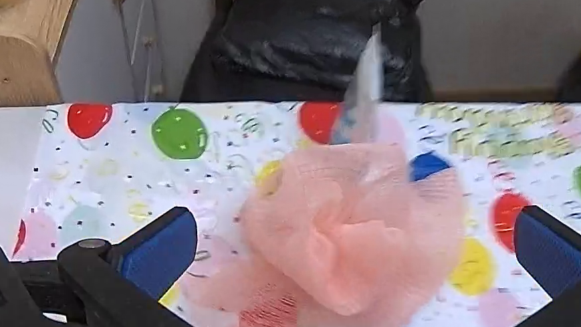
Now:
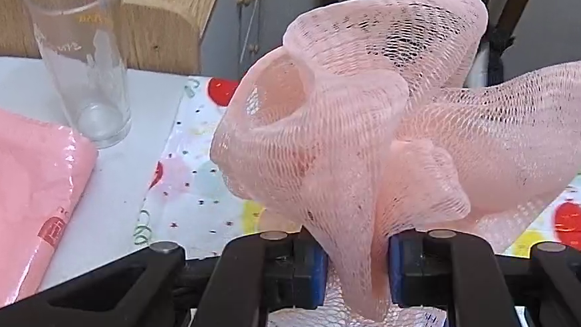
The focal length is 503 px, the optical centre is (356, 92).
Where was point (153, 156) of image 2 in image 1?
[15, 214]
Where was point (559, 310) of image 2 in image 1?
on the gripper
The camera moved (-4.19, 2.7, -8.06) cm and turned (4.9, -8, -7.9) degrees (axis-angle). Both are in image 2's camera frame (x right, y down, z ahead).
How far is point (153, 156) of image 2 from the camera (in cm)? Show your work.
In image 1: (15, 214)
Lens distortion: too large to triangulate
Estimated depth ≈ 39.0 cm
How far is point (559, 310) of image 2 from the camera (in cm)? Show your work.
In image 1: it moves with the camera, so can't triangulate
Estimated depth ≈ 7.4 cm
